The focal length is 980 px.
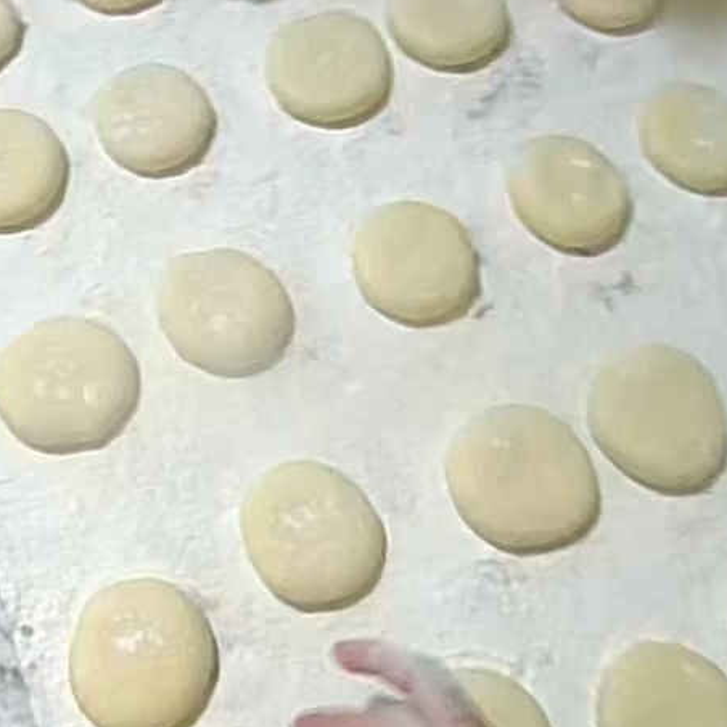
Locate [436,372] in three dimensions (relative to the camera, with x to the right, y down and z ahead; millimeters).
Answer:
(36, 4, 496)

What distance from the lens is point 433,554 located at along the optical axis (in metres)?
0.467

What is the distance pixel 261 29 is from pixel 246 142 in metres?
0.072

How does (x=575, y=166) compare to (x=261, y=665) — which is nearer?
(x=261, y=665)

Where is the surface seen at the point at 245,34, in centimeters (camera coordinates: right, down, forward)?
(-6.8, -18.8, 55.3)

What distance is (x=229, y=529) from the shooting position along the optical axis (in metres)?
0.462

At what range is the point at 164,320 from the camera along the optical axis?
47.9 centimetres

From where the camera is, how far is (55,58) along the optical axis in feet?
1.770

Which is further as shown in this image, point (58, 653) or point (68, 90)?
point (68, 90)

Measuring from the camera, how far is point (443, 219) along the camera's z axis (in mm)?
502

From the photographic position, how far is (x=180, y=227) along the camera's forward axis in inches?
20.15

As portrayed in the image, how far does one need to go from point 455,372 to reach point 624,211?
0.434ft

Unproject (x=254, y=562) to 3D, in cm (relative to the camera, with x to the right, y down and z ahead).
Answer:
(-5.0, 9.0, 45.0)

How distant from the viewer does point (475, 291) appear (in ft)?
1.687

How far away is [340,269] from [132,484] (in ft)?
0.502

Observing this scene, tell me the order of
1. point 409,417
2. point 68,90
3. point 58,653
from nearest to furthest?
point 58,653 → point 409,417 → point 68,90

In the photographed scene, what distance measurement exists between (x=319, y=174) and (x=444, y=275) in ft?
0.304

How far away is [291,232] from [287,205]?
0.66 inches

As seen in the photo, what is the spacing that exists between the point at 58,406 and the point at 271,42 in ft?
0.791

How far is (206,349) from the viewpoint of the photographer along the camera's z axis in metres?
0.478

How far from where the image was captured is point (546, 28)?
574 millimetres

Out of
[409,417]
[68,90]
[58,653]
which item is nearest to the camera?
[58,653]

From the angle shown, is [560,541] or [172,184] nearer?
[560,541]
